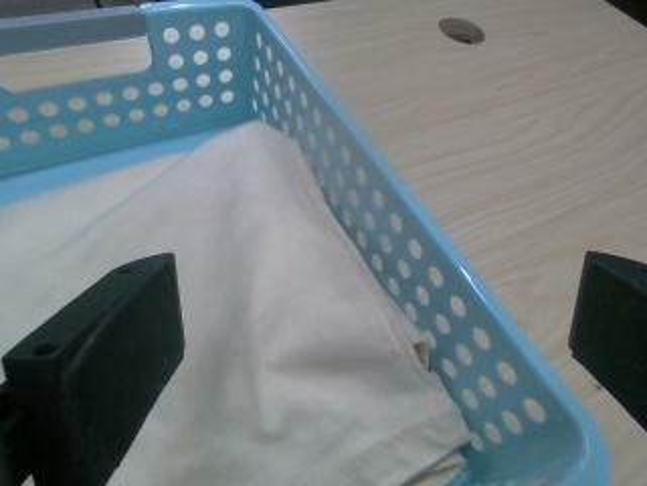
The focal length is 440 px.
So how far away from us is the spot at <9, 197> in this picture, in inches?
10.1 inches
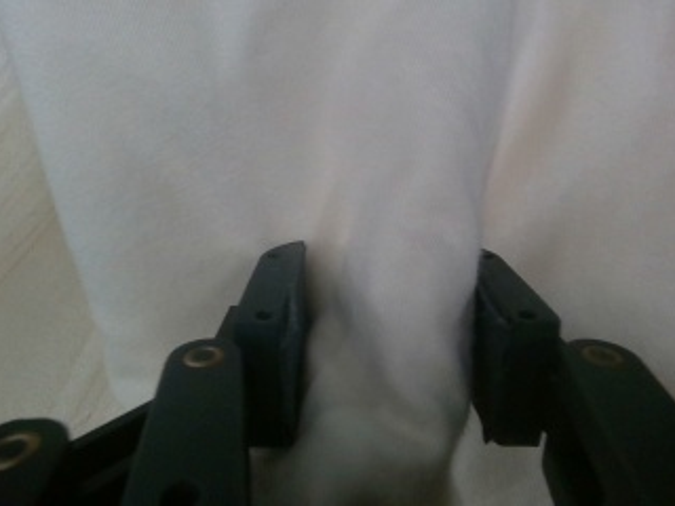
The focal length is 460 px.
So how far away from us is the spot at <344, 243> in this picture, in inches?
3.9 inches
